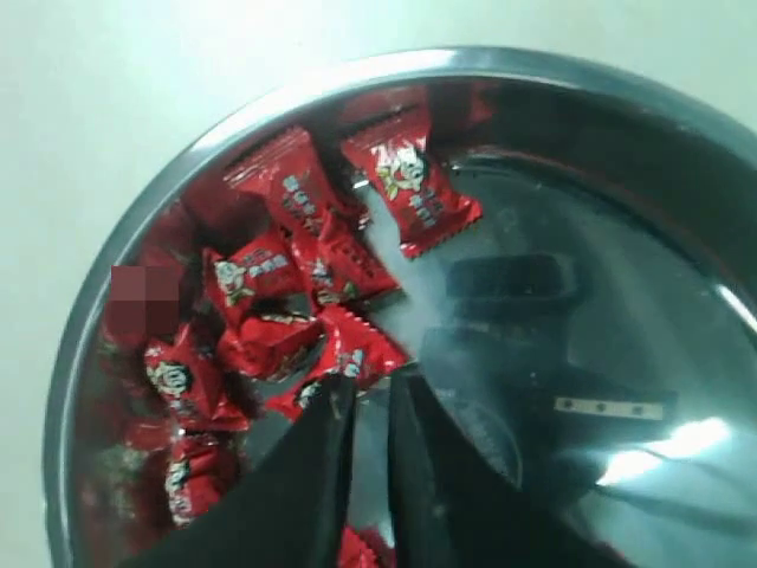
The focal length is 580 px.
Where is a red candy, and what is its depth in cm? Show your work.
Location: (429, 212)
Endpoints: (381, 123), (446, 237)
Size in pixels = sqrt((446 - 381)^2 + (237 - 123)^2) = 131 px
Actual size: about 4.0 cm
Depth = focal length * actual size / size in pixels = 580 * 4.0 / 131 = 17.7 cm
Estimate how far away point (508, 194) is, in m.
0.183
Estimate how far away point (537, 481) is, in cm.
17.7
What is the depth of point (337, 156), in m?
0.182
